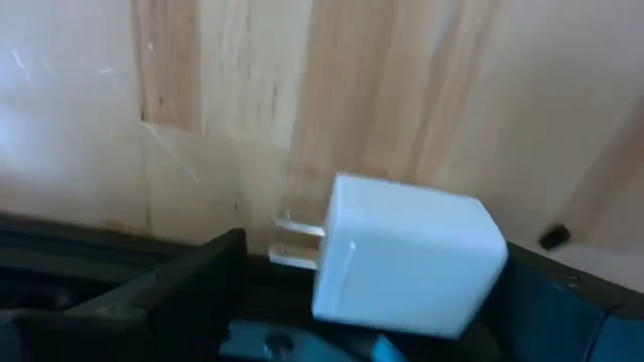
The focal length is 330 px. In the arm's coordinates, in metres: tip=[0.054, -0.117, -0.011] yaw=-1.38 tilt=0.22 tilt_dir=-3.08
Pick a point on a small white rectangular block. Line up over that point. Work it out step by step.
Small white rectangular block: pixel (415, 247)
Going straight down, the gripper lands at: (355, 240)
Gap right in the picture ≈ 0.012 m
Gap up in the picture ≈ 0.020 m, after correcting for the viewing angle (in raw pixels, the point is below the landing spot)
Picture right, in the arm's axes = (cos(yaw), sin(yaw)) = (cos(-1.38), sin(-1.38)) = (0.190, -0.982)
Picture up, in the arm's axes = (-sin(yaw), cos(yaw)) = (0.982, 0.190)
Move = gap right × picture right + gap up × picture up = 0.012 × (0.190, -0.982) + 0.020 × (0.982, 0.190) = (0.022, -0.008) m
Goal = tip + move = (0.054, -0.117) + (0.022, -0.008) = (0.076, -0.125) m
Distance to move = √(0.022² + (-0.008)²) = 0.023 m
Lined up already (within 0.02 m)? 0.023 ≥ 0.02, so no
